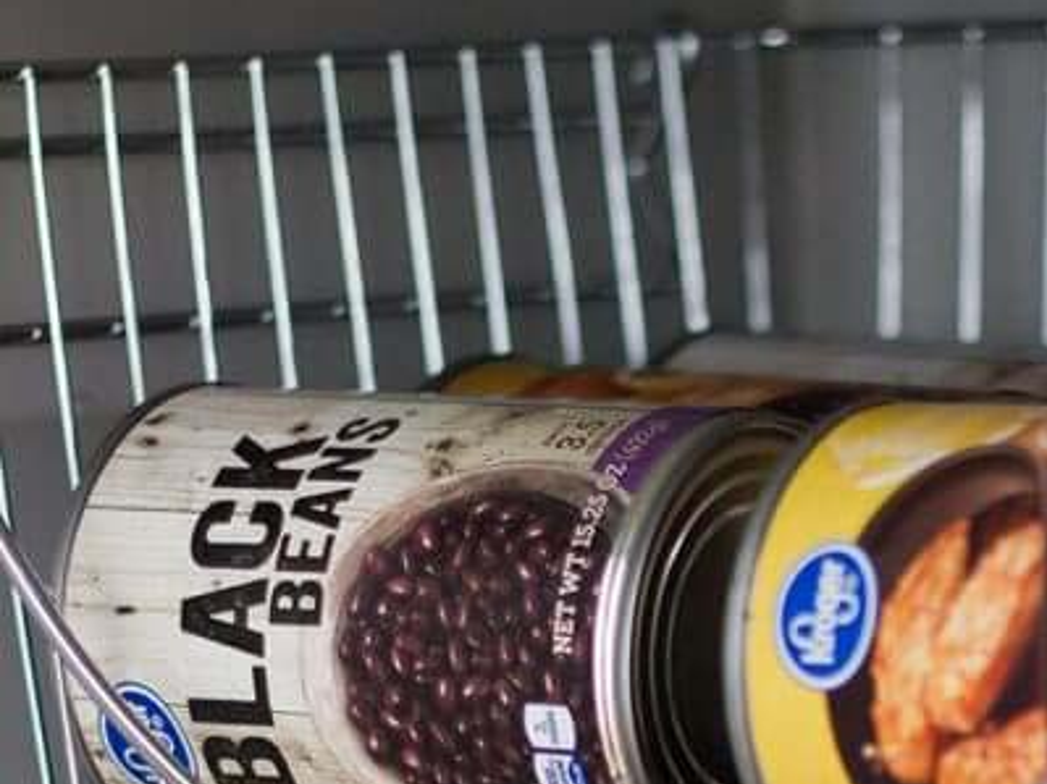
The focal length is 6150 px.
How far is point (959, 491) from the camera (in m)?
0.86
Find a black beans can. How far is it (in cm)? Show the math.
Location: (429, 622)
Edge pixels: (64, 575), (717, 664)
Size in the image = √((717 − 64)² + (664 − 575)²) = 659 px
Physical size ≈ 9.9 cm
Depth = focal length × physical size ÷ size in the image = 6150 × 9.9 ÷ 659 = 92.4 cm
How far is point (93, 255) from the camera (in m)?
1.04
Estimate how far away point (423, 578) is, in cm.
91.5
